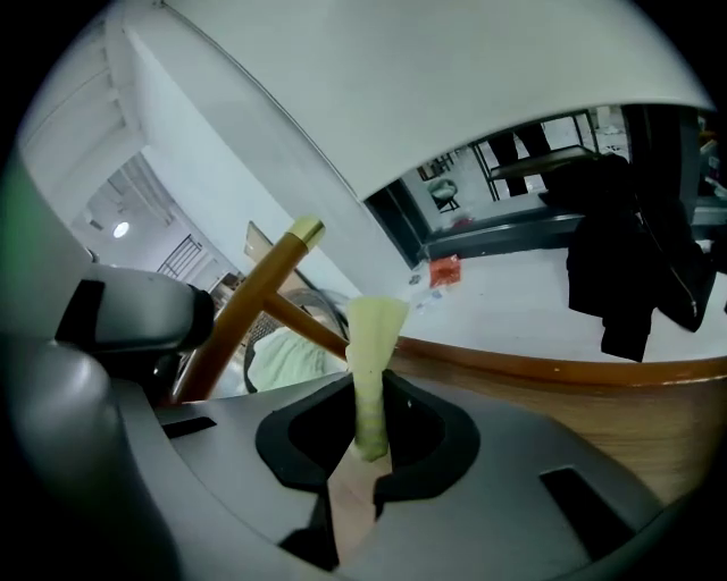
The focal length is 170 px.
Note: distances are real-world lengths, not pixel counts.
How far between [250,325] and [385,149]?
44.9 centimetres

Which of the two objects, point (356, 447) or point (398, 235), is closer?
point (356, 447)

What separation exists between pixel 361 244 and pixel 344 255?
78 millimetres

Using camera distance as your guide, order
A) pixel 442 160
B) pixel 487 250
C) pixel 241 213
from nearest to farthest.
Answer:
pixel 487 250 → pixel 241 213 → pixel 442 160

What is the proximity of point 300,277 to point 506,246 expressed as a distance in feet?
2.650

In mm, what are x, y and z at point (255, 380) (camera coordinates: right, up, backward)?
(-429, -340, -533)

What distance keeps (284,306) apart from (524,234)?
626mm

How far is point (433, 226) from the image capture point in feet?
2.655

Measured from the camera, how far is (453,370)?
0.109 meters

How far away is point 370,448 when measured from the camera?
0.086 metres

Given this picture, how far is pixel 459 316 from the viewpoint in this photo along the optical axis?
44.0cm

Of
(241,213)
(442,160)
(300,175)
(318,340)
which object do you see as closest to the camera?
(318,340)

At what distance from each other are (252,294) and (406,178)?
2.631 feet

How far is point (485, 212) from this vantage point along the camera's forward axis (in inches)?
25.66

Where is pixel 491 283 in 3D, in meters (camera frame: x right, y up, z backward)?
(0.351, 0.021, -0.436)

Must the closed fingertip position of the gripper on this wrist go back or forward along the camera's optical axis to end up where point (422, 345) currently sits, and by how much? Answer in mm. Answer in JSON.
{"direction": "forward", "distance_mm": 21}

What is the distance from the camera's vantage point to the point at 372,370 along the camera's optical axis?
0.315 ft

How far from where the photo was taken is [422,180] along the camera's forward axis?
789mm

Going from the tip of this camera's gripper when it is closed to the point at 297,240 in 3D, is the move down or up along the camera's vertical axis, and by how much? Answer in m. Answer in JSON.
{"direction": "up", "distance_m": 0.096}

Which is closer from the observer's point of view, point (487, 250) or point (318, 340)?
point (318, 340)

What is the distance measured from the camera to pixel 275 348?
59.6 cm

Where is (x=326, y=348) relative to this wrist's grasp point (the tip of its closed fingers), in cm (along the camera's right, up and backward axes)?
(-3.5, -0.4, -5.4)

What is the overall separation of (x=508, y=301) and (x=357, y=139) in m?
0.561

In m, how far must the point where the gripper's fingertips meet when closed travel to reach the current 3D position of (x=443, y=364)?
0.063

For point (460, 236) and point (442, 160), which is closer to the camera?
point (460, 236)

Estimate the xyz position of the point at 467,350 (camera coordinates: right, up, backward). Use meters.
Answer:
(0.064, -0.039, -0.101)

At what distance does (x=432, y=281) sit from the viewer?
0.599m
